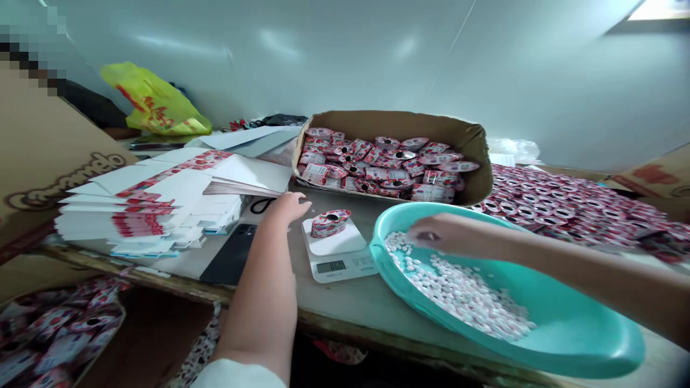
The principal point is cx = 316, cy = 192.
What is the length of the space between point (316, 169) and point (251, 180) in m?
0.192

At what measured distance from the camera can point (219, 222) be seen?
36.8 cm

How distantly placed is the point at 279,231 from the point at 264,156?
0.415m

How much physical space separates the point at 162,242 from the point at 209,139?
621 mm

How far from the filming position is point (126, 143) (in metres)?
0.843

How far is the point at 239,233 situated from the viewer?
1.313 feet

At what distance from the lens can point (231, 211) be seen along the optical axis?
402 mm

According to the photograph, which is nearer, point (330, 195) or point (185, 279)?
point (185, 279)

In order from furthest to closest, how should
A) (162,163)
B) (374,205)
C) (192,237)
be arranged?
1. (374,205)
2. (162,163)
3. (192,237)

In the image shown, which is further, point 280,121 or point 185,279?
point 280,121

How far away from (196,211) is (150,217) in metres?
0.074

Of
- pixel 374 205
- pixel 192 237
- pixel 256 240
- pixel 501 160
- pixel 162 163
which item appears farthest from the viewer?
pixel 501 160

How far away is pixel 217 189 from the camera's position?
42.7 cm

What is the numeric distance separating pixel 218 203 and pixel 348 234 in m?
0.315

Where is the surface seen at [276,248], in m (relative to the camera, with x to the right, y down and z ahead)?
(-0.067, 0.124, 0.283)

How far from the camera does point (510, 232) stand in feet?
0.666

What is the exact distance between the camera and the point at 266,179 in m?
0.500

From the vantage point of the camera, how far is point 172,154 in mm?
495

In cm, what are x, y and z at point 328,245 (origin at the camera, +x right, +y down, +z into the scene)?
(2.6, 14.6, 35.3)

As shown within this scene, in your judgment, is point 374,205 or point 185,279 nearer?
point 185,279

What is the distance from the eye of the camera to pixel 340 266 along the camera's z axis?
0.328 meters

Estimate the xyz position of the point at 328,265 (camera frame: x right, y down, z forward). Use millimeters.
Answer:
(24, 187, 327)

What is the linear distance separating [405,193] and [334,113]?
0.416 meters
